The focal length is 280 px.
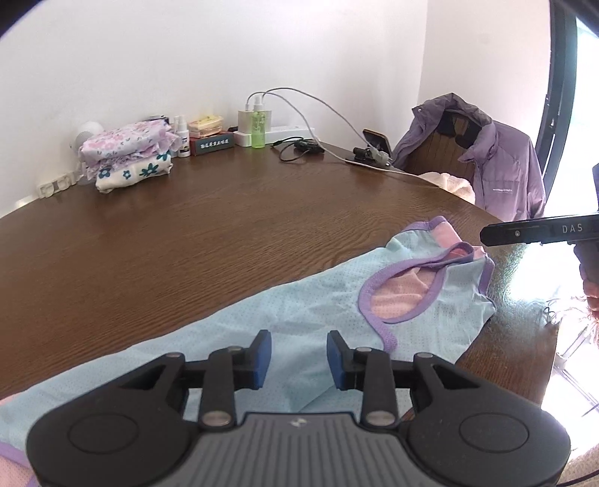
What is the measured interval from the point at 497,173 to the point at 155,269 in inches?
34.21

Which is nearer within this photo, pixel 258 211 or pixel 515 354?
pixel 515 354

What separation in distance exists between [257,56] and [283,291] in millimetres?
696

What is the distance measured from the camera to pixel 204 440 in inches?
1.97

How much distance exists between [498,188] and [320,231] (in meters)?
0.673

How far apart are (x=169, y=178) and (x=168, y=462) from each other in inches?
19.24

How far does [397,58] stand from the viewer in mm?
837

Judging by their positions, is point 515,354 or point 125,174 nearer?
point 515,354

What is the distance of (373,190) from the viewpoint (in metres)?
0.433

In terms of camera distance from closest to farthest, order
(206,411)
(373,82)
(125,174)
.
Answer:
(206,411)
(125,174)
(373,82)

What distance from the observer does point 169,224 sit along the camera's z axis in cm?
31.3

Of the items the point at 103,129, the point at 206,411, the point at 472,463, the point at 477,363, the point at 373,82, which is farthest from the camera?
the point at 373,82

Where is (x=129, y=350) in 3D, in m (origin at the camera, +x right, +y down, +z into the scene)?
(-0.120, 0.056, 0.165)

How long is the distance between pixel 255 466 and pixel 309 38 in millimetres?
927

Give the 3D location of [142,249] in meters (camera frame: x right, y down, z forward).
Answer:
(-0.172, -0.023, 0.269)

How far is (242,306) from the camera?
0.672ft

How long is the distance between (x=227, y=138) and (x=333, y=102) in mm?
449

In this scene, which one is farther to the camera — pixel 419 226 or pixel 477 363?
pixel 419 226

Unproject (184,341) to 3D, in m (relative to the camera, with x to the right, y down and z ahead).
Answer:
(-0.077, 0.047, 0.170)

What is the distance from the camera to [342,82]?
2.564 ft

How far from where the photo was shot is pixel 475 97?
0.848 metres

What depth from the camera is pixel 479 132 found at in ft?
2.132

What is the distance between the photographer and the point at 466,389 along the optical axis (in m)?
0.064
